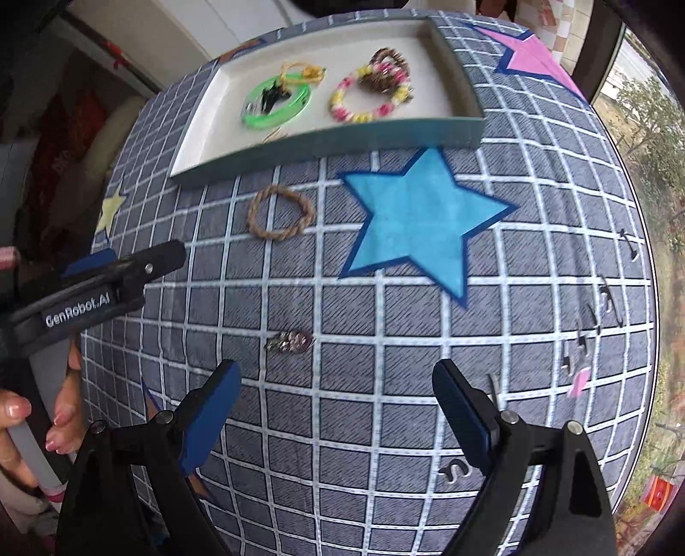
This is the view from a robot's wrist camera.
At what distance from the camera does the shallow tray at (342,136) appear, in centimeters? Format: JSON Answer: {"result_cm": 17.4}
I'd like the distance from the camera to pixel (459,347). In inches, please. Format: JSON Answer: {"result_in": 6.1}
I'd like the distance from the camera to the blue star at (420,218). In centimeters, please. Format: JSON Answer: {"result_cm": 17.5}
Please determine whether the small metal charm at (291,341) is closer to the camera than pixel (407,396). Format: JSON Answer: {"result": false}
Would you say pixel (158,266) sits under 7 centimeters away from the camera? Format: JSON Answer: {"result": false}
